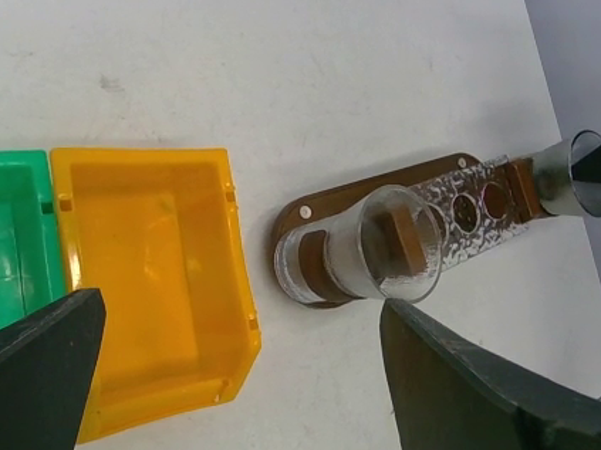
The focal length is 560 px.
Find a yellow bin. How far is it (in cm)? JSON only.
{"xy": [149, 225], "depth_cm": 42.8}
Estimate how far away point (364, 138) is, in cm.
56.6
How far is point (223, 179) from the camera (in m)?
0.381
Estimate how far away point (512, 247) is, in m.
0.664
